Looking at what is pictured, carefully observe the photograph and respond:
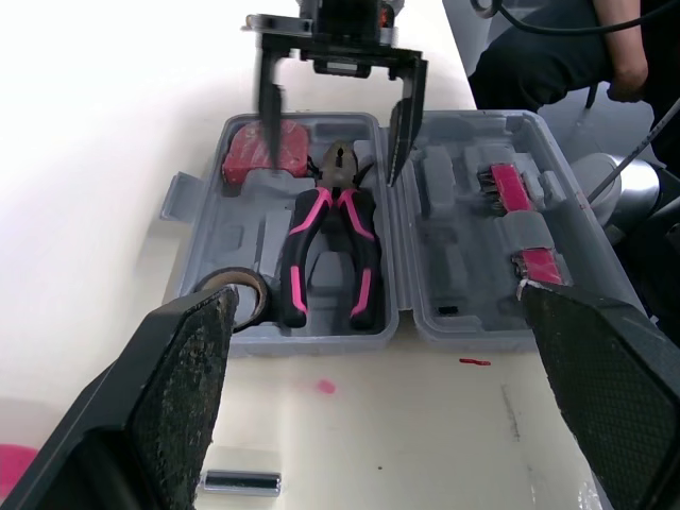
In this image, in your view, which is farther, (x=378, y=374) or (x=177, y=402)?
(x=378, y=374)

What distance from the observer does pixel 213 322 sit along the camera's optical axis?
0.084 meters

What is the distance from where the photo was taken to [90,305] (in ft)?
0.770

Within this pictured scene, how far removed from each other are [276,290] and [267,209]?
0.215 ft

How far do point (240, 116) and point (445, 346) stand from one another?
0.231 meters

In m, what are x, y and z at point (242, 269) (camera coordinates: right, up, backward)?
(-0.056, -0.008, -0.235)

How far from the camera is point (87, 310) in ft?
0.763

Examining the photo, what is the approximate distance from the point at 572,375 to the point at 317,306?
6.25 inches

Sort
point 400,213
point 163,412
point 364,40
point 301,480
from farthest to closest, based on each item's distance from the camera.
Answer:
point 400,213, point 364,40, point 301,480, point 163,412

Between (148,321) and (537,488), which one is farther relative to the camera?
(537,488)

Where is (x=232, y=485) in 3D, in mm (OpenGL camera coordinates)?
(-47, -99, -177)

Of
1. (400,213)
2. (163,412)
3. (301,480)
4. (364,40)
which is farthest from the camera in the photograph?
(400,213)

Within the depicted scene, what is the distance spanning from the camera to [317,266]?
0.244 meters

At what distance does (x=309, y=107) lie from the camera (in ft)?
1.175

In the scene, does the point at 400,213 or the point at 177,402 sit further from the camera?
the point at 400,213

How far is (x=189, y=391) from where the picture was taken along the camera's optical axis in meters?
0.071

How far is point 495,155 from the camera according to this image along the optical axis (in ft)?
0.981

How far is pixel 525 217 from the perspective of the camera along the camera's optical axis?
0.822 feet

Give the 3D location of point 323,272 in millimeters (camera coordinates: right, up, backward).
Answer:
(-11, -10, -242)

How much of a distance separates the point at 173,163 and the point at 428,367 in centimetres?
23.4

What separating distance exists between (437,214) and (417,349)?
92 mm

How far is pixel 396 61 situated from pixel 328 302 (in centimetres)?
13.8

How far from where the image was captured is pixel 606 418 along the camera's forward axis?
0.070 m
